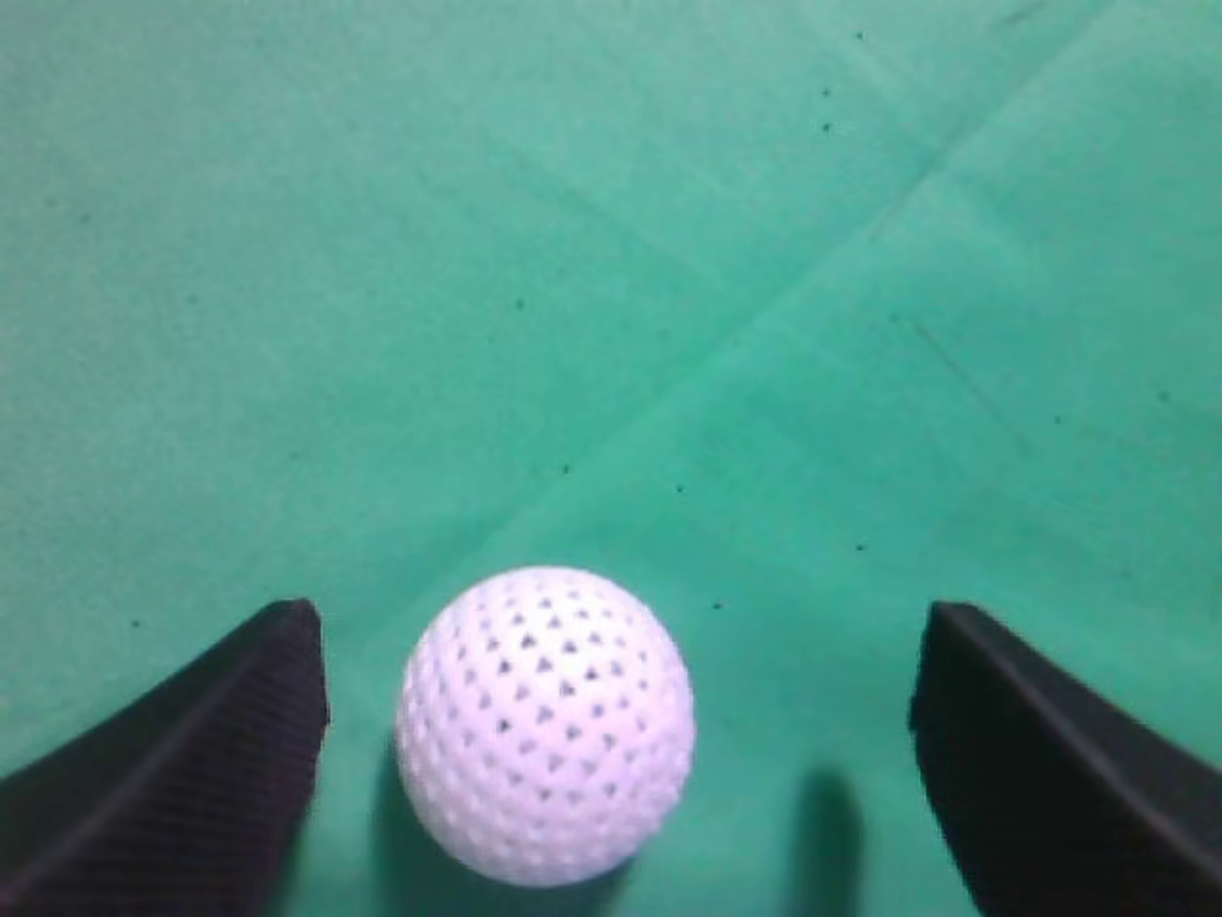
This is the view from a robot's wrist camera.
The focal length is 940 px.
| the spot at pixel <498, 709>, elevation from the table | 1.7 inches |
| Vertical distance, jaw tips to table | 1.5 inches |
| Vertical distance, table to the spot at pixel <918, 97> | 0.0 inches |
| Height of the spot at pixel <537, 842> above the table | 1.7 inches |
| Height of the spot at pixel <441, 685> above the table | 1.5 inches |
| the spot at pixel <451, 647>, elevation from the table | 1.5 inches |
